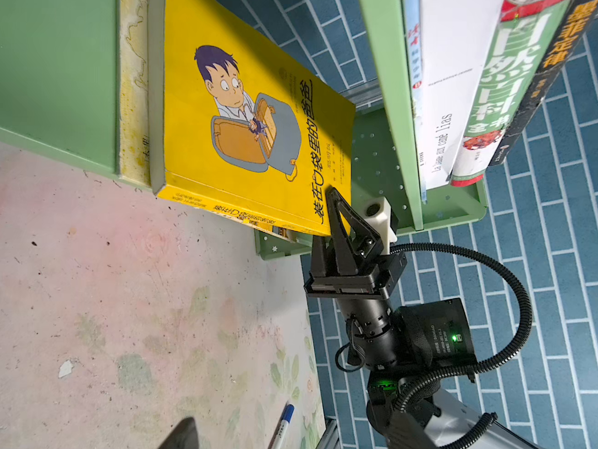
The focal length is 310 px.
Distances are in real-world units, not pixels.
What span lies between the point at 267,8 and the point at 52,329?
0.50 m

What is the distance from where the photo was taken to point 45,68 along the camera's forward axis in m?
0.14

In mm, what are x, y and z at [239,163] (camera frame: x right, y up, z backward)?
(-43, 39, -222)

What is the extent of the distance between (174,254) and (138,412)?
15.9 centimetres

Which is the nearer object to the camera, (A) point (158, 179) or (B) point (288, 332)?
(A) point (158, 179)

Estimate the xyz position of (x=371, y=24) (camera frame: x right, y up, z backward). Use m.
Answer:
(0.023, 0.058, -0.102)

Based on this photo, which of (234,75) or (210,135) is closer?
(210,135)

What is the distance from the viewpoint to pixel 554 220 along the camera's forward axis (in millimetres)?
622

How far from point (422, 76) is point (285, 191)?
5.34 inches

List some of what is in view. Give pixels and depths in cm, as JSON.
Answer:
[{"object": "yellow cartoon-man book", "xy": [246, 115], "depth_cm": 23.8}, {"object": "blue-capped marker pen", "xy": [275, 445], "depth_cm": 47.3}]

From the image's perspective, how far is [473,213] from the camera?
0.44 m

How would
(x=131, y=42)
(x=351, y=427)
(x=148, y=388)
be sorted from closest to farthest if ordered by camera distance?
(x=131, y=42) < (x=148, y=388) < (x=351, y=427)

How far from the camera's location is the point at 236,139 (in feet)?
0.74

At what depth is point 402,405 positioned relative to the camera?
303 mm

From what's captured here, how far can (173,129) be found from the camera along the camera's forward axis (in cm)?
18.9

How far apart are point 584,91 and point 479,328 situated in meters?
0.47

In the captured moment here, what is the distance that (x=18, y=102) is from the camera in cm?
13.2

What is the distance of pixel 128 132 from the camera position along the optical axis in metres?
0.18
